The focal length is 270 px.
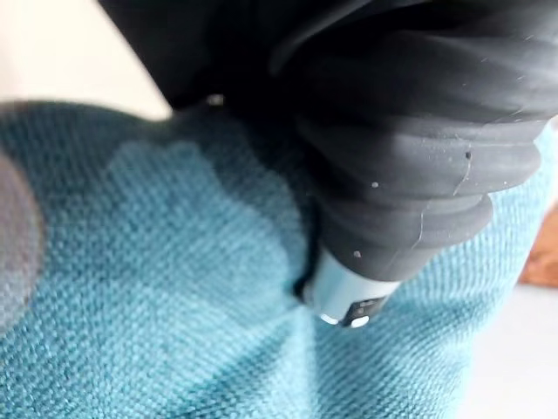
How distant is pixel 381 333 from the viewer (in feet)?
0.29

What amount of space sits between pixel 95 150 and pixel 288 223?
0.174ft

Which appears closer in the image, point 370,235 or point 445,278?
point 370,235

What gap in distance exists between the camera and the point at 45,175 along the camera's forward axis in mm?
67

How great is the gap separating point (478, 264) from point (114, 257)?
10.1 centimetres

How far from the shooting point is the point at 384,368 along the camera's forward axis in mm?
87

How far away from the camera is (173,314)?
0.07m

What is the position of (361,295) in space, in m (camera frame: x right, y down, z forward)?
(0.020, 0.019, 0.073)

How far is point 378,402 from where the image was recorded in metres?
0.09

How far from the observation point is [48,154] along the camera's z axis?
0.07 metres

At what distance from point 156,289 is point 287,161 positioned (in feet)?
0.15

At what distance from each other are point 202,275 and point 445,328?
7.8cm

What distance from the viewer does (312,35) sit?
58mm

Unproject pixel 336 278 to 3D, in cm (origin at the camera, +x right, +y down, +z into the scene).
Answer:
(1.3, 1.4, 7.2)

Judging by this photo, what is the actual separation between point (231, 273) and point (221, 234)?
1.1 centimetres

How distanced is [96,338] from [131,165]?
4.3cm

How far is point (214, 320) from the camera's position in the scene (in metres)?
0.07

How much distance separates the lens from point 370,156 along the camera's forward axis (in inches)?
2.14

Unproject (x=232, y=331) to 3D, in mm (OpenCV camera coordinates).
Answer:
(-14, 29, 75)
